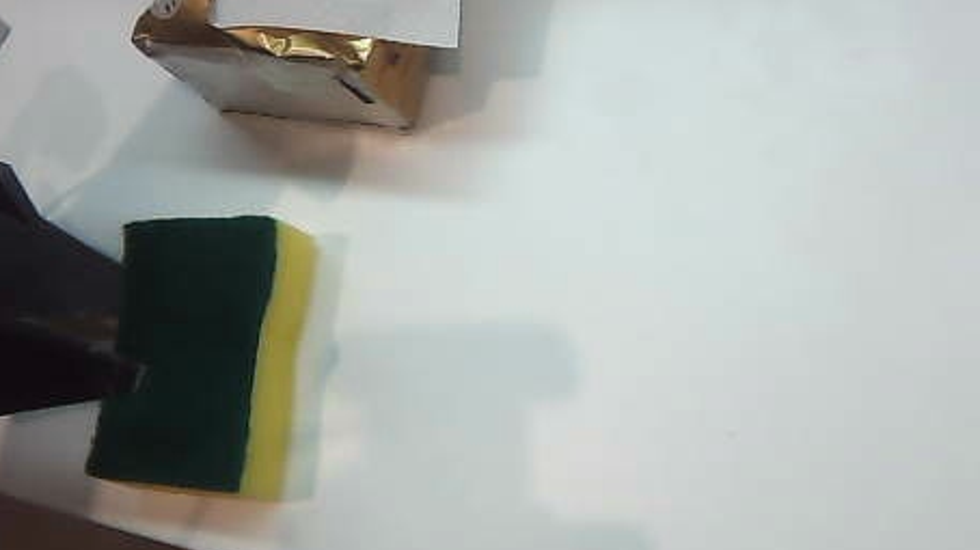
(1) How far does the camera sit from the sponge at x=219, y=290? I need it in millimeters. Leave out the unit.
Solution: 368
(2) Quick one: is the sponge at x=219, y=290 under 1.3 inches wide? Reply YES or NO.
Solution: NO
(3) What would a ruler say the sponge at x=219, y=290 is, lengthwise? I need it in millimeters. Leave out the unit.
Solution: 102
